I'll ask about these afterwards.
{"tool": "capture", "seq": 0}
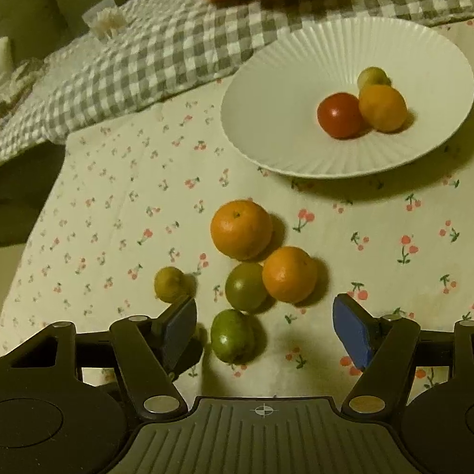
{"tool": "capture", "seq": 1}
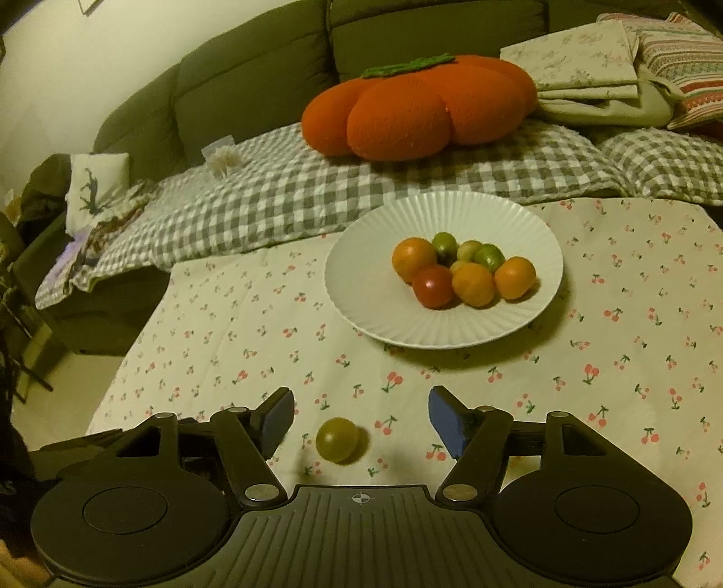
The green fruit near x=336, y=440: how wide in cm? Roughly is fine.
3

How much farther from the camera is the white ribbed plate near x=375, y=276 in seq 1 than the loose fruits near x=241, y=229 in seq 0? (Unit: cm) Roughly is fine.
9

